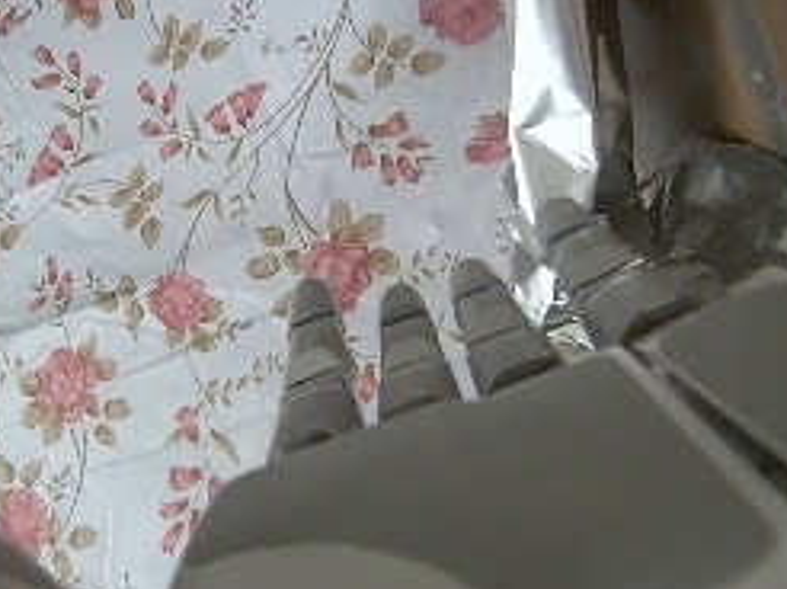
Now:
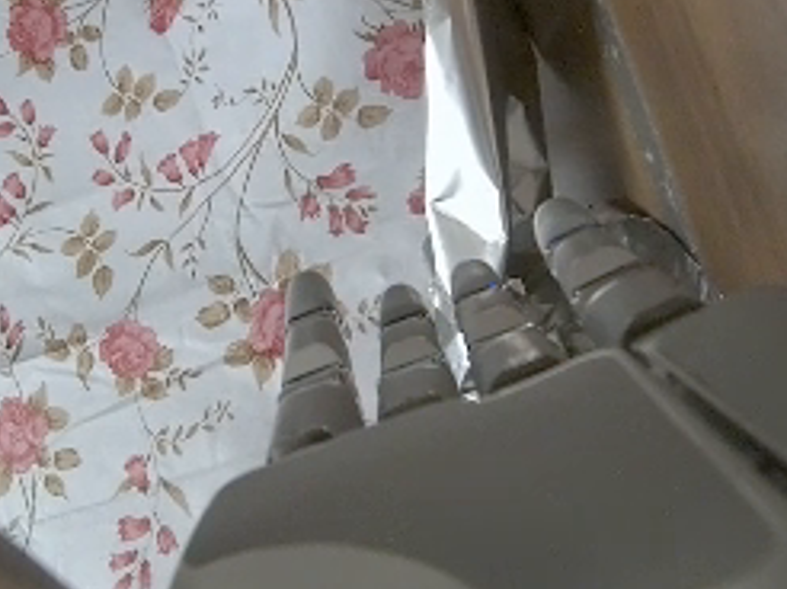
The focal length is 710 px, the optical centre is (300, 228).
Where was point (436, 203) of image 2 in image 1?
[523, 130]
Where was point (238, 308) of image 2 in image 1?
[288, 260]
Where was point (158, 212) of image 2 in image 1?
[206, 164]
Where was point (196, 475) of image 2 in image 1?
[245, 426]
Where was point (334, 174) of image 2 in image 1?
[387, 123]
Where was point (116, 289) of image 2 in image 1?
[165, 241]
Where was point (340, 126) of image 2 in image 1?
[394, 74]
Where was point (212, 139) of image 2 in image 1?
[261, 88]
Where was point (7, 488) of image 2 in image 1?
[58, 437]
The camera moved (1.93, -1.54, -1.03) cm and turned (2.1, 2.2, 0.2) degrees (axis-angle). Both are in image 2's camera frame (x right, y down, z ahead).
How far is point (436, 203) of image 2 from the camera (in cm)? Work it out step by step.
In image 1: (523, 130)
Lens distortion: small, but non-square pixels can throw off triangulation
Estimated depth: about 28.8 cm
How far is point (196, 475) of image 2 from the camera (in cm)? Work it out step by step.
In image 1: (245, 426)
Lens distortion: small, but non-square pixels can throw off triangulation
Estimated depth: about 55.2 cm
